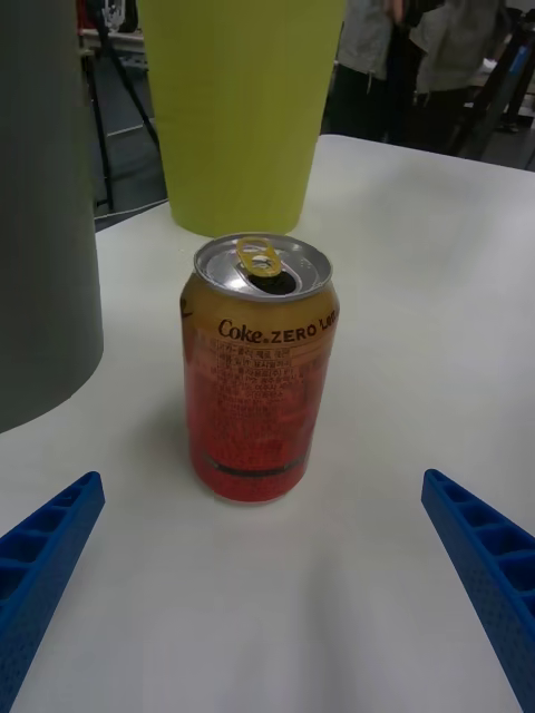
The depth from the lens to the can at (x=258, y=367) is 16.8 centimetres.
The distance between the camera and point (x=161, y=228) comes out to 49.7 centimetres.
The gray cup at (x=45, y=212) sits 21.2 centimetres from the camera.
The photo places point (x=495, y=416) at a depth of 30.1 centimetres.
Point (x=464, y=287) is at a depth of 43.9 centimetres.
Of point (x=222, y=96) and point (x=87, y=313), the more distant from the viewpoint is point (x=222, y=96).
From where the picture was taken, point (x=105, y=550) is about 21.0 centimetres away.
